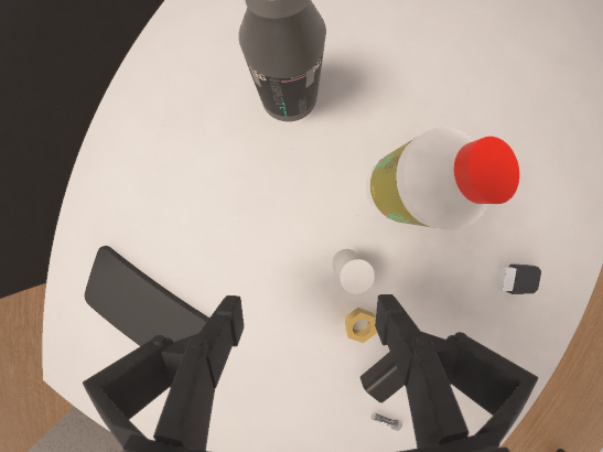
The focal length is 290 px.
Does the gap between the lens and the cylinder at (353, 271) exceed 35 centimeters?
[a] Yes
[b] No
b
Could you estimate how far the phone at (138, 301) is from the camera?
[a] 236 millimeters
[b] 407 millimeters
a
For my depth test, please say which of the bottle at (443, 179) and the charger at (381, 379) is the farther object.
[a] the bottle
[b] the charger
b
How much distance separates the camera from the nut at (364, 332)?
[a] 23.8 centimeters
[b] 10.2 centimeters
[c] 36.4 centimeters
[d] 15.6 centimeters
a
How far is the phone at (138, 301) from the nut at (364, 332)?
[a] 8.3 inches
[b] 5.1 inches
a
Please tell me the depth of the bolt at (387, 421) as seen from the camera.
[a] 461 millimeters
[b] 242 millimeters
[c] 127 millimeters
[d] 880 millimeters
b
